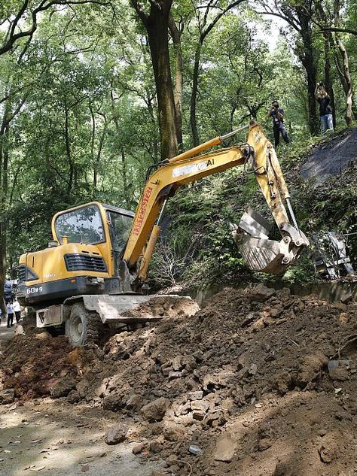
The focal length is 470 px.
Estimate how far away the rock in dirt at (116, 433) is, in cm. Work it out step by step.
Edges: (104, 436), (127, 435)
Real span ~ 22.8 cm
Apparent span = sqrt((127 - 104)**2 + (436 - 435)**2) = 23 px
Distance = focal length * real span / apparent span = 470 * 22.8 / 23 = 465.9 cm
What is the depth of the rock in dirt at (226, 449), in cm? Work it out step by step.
Edges: (229, 433), (221, 462)
Real span ~ 25.1 cm
Apparent span = sqrt((229 - 221)**2 + (462 - 433)**2) = 30 px
Distance = focal length * real span / apparent span = 470 * 25.1 / 30 = 393.2 cm
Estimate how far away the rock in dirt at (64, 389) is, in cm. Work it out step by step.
Edges: (51, 397), (71, 378)
Real span ~ 38.6 cm
Apparent span = sqrt((71 - 51)**2 + (397 - 378)**2) = 28 px
Distance = focal length * real span / apparent span = 470 * 38.6 / 28 = 647.9 cm
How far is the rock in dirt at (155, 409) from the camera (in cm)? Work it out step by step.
Edges: (141, 408), (169, 408)
Real span ~ 29.5 cm
Apparent span = 169 - 141 = 28 px
Distance = focal length * real span / apparent span = 470 * 29.5 / 28 = 495.2 cm
